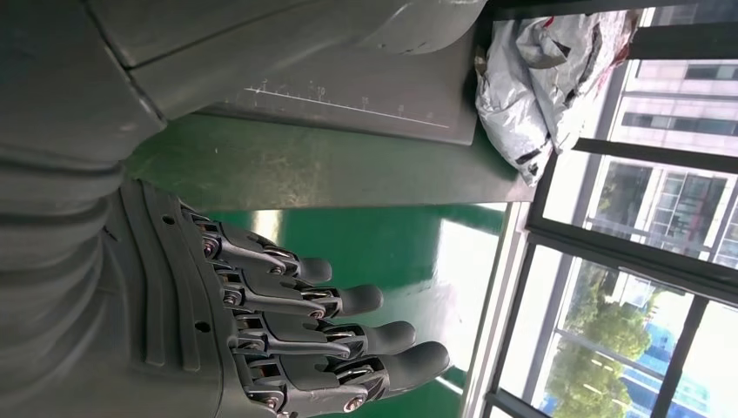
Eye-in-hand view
In terms of distance from the camera, by what margin does the surface at [579, 244] exceed the parcel at pixel [543, 77]? Answer: Just about 174.8 centimetres.
What distance is there between the surface at [573, 23] and the parcel at pixel [543, 77]? Answer: It comes to 6.6 centimetres.
Using depth, how far is the surface at [674, 375] from the surface at [529, 289]? Answer: Just about 79.3 centimetres.
